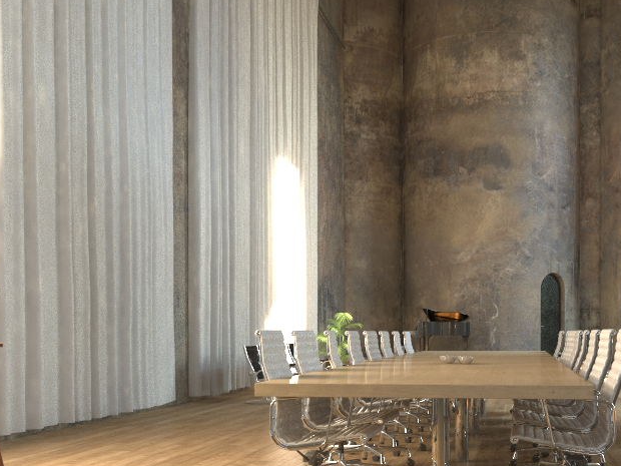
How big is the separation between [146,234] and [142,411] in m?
2.26

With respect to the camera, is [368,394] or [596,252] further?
[596,252]

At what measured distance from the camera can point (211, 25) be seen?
14.0 m

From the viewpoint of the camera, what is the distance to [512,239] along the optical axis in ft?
76.5

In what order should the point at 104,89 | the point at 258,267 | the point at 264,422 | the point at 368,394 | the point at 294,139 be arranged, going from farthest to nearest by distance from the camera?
1. the point at 294,139
2. the point at 258,267
3. the point at 104,89
4. the point at 264,422
5. the point at 368,394

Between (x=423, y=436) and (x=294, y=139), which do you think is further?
(x=294, y=139)

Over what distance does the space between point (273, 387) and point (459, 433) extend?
2849 millimetres

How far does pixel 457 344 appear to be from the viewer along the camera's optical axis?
2339 cm

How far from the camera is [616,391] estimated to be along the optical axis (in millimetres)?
4227

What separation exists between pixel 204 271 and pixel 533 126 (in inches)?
525

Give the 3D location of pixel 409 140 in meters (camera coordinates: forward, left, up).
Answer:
(25.49, -2.82, 2.59)

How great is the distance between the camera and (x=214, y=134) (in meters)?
13.9

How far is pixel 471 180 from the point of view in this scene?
23698mm

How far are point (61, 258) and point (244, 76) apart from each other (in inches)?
280

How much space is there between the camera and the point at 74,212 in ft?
31.3

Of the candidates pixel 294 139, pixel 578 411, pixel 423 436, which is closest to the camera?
pixel 578 411

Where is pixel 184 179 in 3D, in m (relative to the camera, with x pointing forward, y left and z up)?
(13.09, 1.80, 0.74)

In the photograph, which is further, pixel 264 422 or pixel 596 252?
pixel 596 252

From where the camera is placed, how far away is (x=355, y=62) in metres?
25.2

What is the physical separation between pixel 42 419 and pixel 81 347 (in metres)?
1.14

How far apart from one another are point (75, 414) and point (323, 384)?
5.85 metres

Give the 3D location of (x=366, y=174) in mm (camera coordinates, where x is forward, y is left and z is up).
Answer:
(24947, -1564, 1593)

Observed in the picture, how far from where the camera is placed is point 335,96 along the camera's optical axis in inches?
936
